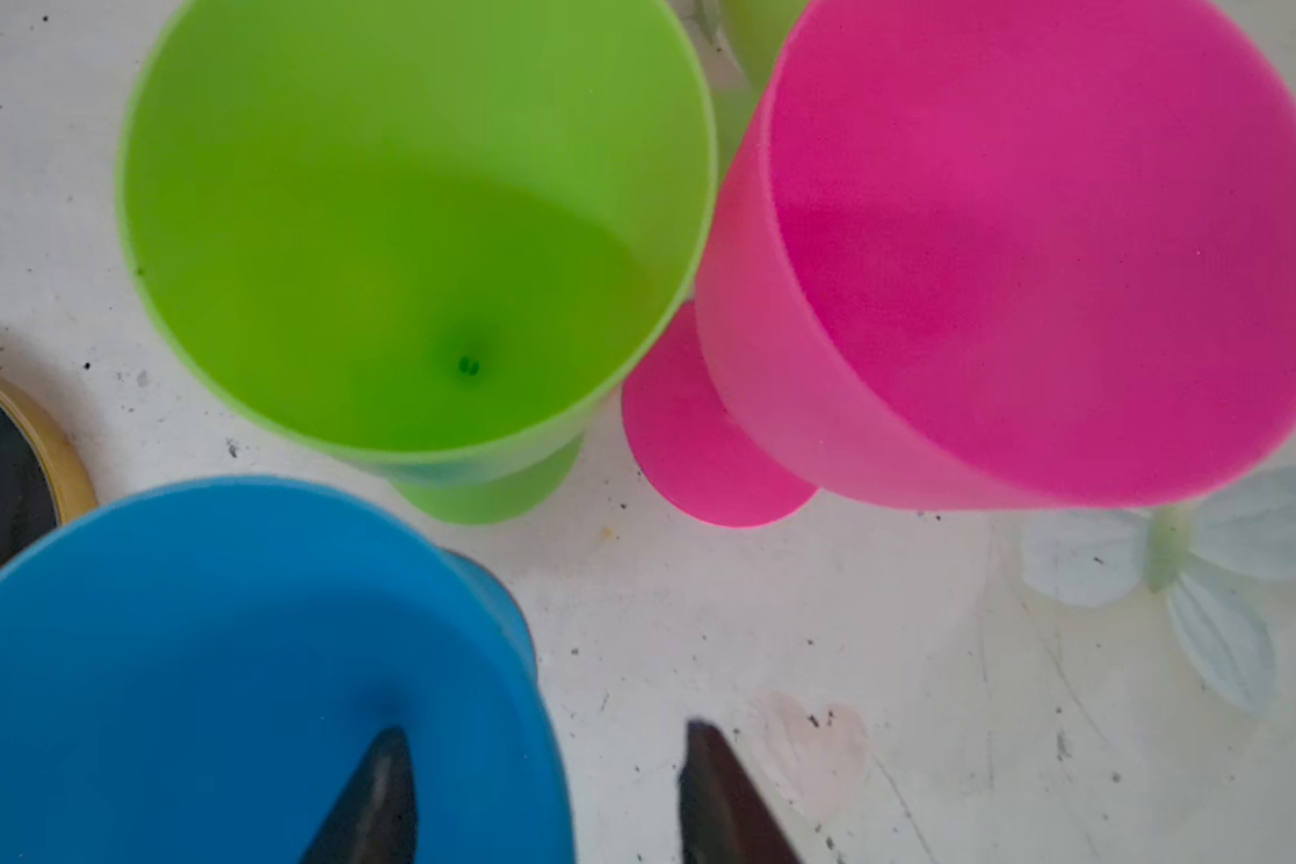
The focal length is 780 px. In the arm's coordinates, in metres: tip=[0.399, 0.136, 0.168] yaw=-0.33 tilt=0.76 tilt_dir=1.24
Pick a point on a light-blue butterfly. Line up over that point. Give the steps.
Light-blue butterfly: at (1259, 531)
Spot straight below the gripper: (536, 770)
Error right in the picture ≈ 0.244 m
Error up in the picture ≈ 0.034 m
Picture right, in the arm's axes = (cos(yaw), sin(yaw)) = (cos(-0.33), sin(-0.33)) = (0.946, -0.324)
Picture up, in the arm's axes = (-sin(yaw), cos(yaw)) = (0.324, 0.946)
Move = error right × picture right + error up × picture up = 0.244 × (0.946, -0.324) + 0.034 × (0.324, 0.946) = (0.242, -0.047) m
New position = tip + move = (0.399, 0.136) + (0.242, -0.047) = (0.641, 0.089) m
Length of the move = √(0.242² + (-0.047)²) = 0.247 m
Lined up before the move (within 0.02 m)? 0.247 ≥ 0.02, so no
